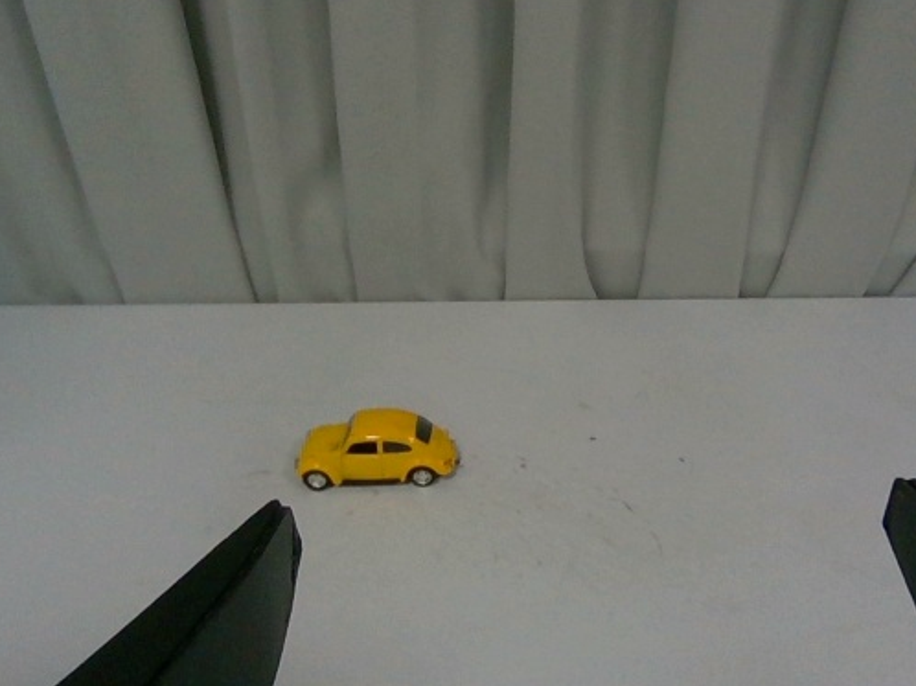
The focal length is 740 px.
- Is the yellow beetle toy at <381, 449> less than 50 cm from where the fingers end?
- yes
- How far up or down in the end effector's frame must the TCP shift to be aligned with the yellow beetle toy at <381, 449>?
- 22.2 cm down
